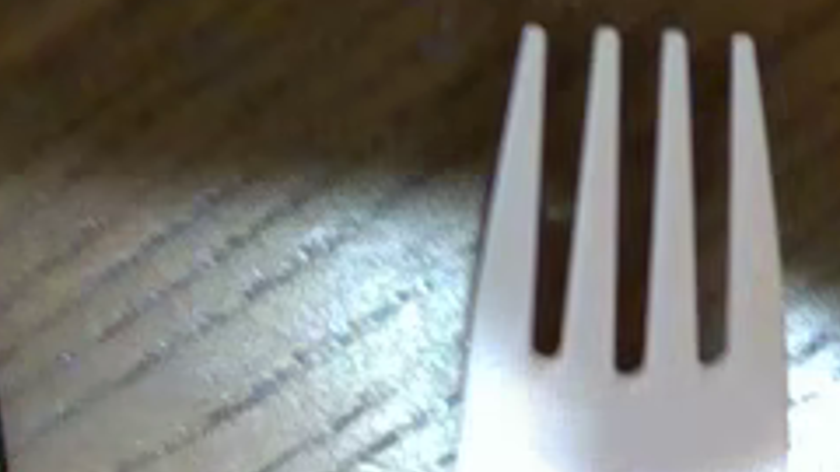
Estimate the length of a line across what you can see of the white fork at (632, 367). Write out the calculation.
Physical size ≈ 2.4 cm
Opposite edges: (467, 367), (782, 367)
Size in the image = 782 - 467 = 315 px
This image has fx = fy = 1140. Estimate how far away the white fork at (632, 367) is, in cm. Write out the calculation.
Distance = focal length * physical size / size in the image = 1140 * 2.4 / 315 = 8.7 cm
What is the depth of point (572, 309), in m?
0.085
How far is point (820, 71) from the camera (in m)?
0.085
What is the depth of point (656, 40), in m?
0.084
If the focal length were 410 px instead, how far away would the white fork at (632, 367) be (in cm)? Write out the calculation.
Distance = focal length * physical size / size in the image = 410 * 2.4 / 315 = 3.1 cm
